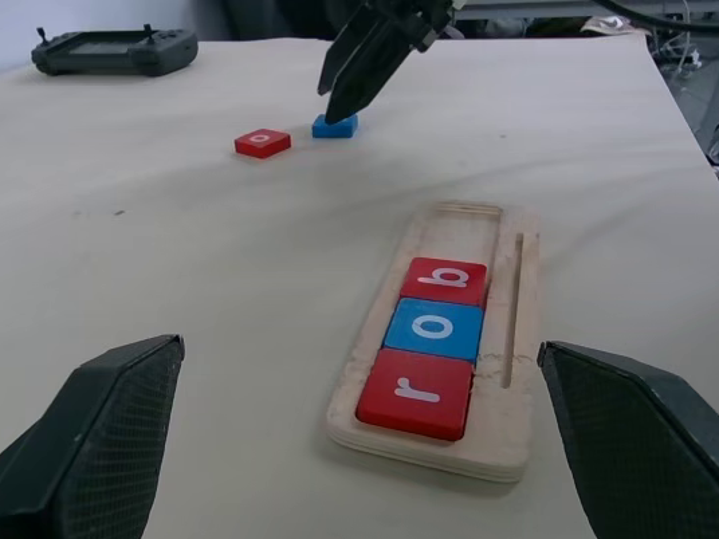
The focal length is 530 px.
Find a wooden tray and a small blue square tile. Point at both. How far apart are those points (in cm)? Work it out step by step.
Wooden tray: pixel (494, 237), depth ≈ 23.4 cm
Small blue square tile: pixel (443, 329), depth ≈ 17.3 cm
Gap across the image ≈ 5.4 cm
Depth gap = 23.4 − 17.3 = 6.1 cm
Total distance = √(gap across the image² + depth gap²) = √(5.4² + 6.1²) = 8.1 cm
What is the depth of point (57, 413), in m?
0.065
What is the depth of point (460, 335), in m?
0.170
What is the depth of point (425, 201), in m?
0.276
